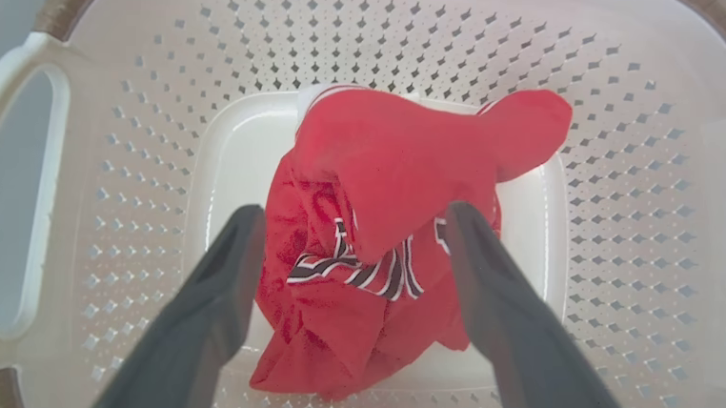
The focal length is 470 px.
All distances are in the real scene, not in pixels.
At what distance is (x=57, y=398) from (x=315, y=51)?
8.35 inches

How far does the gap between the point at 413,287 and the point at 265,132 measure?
16.0 cm

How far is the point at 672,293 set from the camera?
228mm

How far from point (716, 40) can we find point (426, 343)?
21.0 cm

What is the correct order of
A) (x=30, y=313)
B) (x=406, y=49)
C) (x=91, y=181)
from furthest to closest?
(x=406, y=49) → (x=91, y=181) → (x=30, y=313)

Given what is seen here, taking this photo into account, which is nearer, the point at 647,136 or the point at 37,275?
the point at 37,275

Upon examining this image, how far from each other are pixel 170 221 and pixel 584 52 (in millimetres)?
249

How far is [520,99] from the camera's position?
0.838ft

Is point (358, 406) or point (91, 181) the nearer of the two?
point (91, 181)

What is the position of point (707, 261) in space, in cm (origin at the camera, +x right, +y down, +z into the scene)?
(15.9, 2.7, 21.1)

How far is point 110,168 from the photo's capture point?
22.3cm

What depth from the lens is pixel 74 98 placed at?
0.642 feet

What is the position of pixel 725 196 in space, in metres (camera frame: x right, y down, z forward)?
(0.163, -0.003, 0.205)

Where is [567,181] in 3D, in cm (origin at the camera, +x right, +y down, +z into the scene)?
(13.7, -1.5, 31.1)

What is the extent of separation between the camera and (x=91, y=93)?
20.4cm

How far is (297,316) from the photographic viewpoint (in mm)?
255

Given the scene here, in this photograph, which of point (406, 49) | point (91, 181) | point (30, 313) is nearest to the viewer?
point (30, 313)

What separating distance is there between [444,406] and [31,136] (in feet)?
1.055

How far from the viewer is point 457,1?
225mm

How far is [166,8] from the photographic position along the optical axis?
21.4 centimetres

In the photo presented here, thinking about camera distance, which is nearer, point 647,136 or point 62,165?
point 62,165

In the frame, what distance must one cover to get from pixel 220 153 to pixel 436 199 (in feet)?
0.590

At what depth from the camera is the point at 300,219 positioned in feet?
0.822
